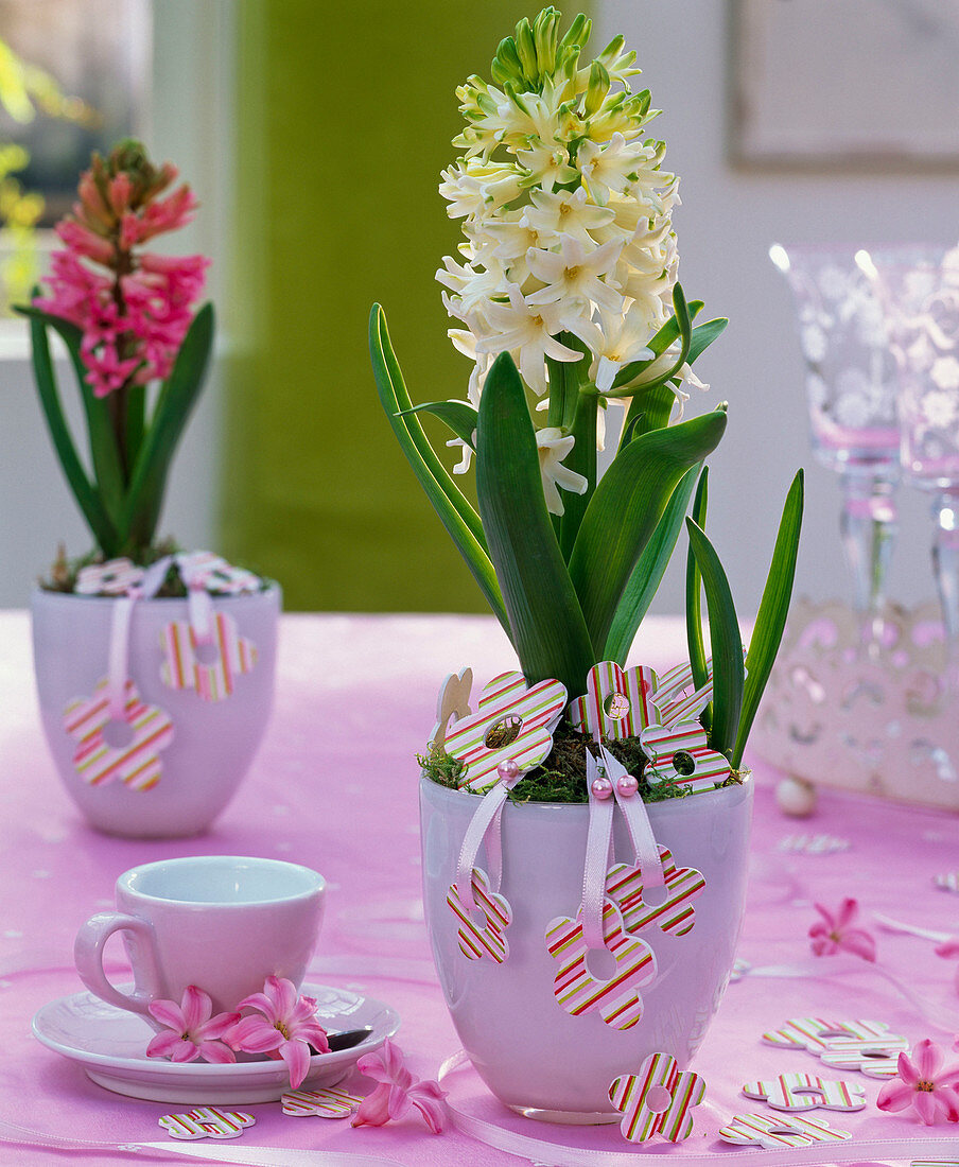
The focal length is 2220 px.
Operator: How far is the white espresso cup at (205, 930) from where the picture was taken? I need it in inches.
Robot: 29.0 in
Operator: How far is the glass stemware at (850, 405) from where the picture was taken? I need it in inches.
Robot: 46.8 in
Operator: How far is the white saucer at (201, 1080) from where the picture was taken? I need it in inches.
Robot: 28.1 in
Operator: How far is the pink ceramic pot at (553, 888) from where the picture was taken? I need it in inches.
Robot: 27.6 in
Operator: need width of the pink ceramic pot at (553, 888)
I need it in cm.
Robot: 12.2 cm
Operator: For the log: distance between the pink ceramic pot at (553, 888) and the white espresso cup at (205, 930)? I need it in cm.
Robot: 12.1 cm
